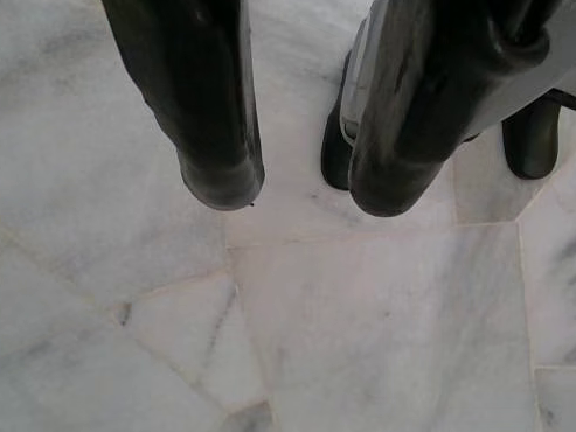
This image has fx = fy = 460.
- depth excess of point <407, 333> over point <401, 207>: 0.545 m
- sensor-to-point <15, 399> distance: 0.657 m
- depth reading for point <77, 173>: 0.619 m
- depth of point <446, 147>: 0.070 m
